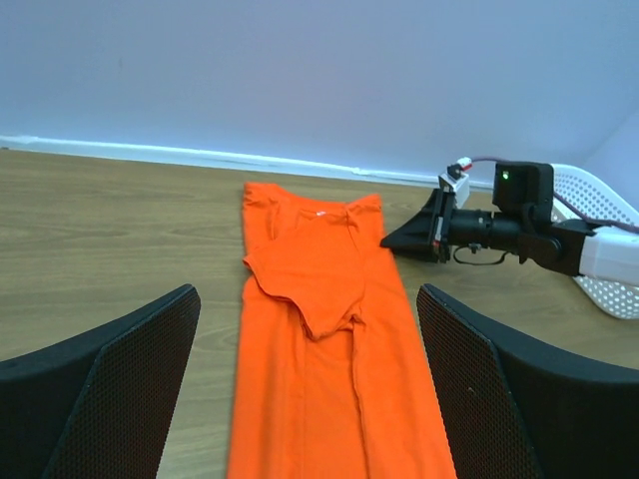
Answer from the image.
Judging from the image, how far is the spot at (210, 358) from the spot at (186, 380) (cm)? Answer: Just about 3.4 centimetres.
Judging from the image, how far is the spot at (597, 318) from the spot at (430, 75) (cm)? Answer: Just about 51.7 centimetres.
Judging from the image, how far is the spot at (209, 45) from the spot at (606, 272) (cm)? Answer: Just about 57.8 centimetres.
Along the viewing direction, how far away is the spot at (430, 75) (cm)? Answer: About 65.8 centimetres.
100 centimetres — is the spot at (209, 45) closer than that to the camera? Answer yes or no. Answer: yes
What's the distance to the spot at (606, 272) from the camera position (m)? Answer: Somewhere near 0.438 metres.
